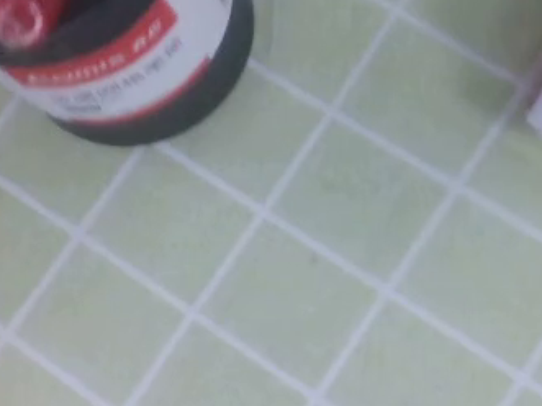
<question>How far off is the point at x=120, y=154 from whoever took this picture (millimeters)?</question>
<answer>328 millimeters.</answer>
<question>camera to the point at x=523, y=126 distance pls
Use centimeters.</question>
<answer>30.4 centimeters.</answer>
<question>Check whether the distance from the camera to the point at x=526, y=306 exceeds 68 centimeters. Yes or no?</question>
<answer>No.</answer>
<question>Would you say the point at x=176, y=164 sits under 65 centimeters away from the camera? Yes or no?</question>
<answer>Yes.</answer>
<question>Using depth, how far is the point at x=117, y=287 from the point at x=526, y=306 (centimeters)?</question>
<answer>12.8 centimeters.</answer>
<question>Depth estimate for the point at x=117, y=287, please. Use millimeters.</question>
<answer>319 millimeters.</answer>
